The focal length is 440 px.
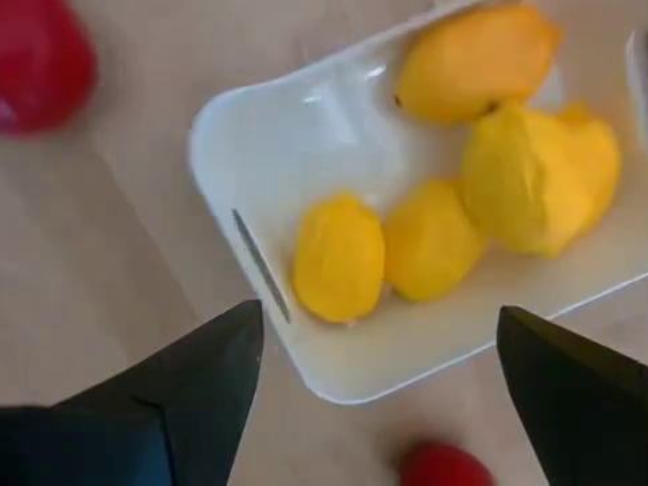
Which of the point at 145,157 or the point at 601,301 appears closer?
the point at 145,157

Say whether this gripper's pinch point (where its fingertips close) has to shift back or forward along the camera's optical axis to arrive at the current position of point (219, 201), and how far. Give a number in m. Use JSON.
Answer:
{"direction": "forward", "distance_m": 0.055}

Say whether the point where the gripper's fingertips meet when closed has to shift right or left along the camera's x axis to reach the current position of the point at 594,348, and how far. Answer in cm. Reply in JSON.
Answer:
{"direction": "right", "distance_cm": 3.5}

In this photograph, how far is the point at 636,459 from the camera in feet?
0.20

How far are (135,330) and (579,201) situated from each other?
238mm

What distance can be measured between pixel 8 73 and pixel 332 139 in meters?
0.14

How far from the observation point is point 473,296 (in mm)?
216

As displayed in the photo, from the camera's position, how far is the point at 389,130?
0.748 ft

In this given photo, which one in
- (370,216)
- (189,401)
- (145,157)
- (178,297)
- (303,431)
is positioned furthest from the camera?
(303,431)

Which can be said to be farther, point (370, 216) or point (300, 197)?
point (300, 197)

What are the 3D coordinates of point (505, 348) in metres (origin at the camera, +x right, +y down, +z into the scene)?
(0.043, 0.025, 0.100)

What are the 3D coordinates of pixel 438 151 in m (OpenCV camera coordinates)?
(0.061, -0.048, 0.229)

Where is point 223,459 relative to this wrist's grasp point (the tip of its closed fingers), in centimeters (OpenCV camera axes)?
(-3.4, 2.1, -2.7)

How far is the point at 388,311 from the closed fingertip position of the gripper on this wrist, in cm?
12.7

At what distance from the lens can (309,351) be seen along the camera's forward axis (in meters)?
0.20

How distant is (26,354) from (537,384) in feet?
0.90

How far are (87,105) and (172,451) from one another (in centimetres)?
20.9

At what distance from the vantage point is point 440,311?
0.22m

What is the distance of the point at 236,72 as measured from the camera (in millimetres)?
220

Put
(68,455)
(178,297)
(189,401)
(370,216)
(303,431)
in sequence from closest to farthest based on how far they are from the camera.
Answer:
(68,455) < (189,401) < (370,216) < (178,297) < (303,431)

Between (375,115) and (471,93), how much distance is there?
5.6 centimetres

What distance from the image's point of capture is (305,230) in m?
0.21

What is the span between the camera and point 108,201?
23.4 centimetres

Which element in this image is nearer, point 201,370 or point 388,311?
point 201,370

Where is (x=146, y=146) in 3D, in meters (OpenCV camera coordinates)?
(-0.090, -0.049, 0.228)

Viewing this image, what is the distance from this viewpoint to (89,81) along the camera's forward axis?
19.3cm

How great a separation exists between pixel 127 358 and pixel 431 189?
19.8cm
